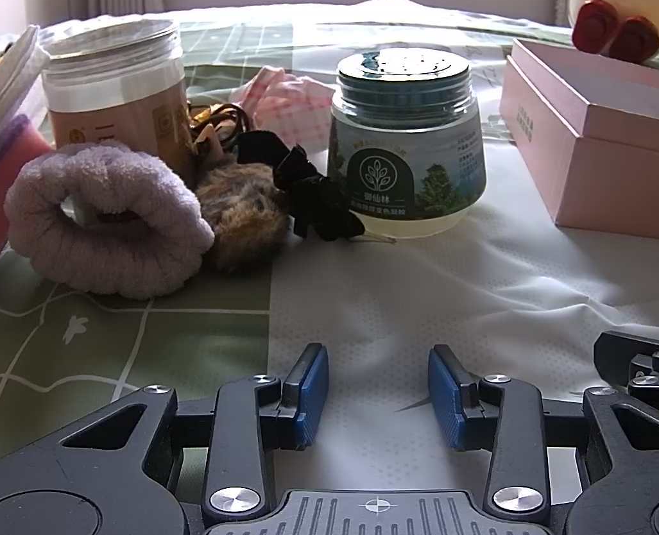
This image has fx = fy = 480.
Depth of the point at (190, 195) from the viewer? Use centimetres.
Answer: ~17.8 cm
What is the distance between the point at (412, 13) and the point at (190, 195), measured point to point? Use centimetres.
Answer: ~98.3 cm
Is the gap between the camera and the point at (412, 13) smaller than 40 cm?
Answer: no
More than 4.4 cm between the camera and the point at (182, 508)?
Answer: yes
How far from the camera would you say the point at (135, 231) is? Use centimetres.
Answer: ~17.6 cm
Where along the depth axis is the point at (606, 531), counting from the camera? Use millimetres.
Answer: ~48 mm
